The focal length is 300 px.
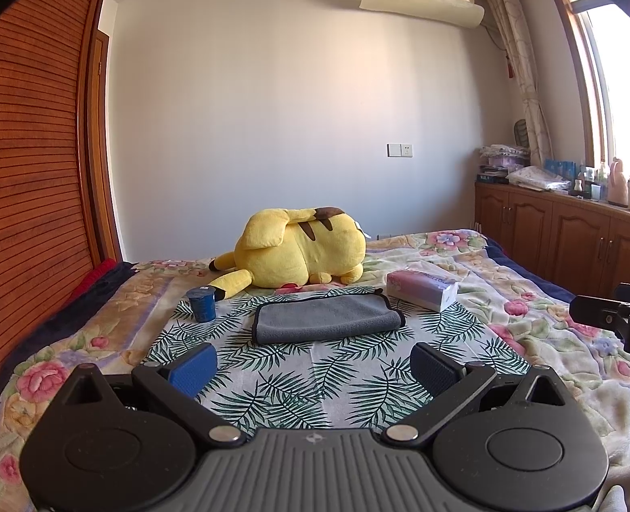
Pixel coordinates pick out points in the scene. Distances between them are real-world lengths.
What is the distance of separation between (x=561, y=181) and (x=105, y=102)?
2898mm

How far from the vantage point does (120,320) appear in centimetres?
62.7

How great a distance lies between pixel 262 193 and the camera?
6.022 ft

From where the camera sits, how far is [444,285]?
62.0 cm

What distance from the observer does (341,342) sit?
53.7 centimetres

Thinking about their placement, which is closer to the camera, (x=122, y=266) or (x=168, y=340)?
(x=168, y=340)

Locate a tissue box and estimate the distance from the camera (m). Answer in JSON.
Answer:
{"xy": [421, 288], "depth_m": 0.643}

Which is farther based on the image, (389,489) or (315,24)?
(315,24)

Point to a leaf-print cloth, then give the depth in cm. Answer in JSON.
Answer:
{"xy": [300, 383], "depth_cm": 42.9}

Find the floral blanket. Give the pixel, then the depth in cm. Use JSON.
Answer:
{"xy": [534, 319], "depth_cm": 56.3}

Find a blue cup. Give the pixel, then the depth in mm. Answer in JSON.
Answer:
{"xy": [201, 304], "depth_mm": 622}

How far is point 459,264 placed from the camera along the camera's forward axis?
946 mm

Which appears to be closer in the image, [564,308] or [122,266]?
[564,308]

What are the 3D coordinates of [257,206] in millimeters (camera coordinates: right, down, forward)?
(-362, -316, 1856)

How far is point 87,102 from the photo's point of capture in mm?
711

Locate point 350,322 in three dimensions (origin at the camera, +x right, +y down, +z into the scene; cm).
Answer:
(6.7, 12.7, 56.2)

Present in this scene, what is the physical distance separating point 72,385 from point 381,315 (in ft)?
1.818

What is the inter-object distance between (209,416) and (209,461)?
1.7cm

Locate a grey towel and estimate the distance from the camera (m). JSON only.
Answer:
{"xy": [326, 319], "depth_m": 0.611}

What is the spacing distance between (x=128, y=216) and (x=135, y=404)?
2121mm

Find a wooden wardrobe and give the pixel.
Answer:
(34, 157)

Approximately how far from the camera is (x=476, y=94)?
5.642 ft

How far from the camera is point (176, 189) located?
1.770 m
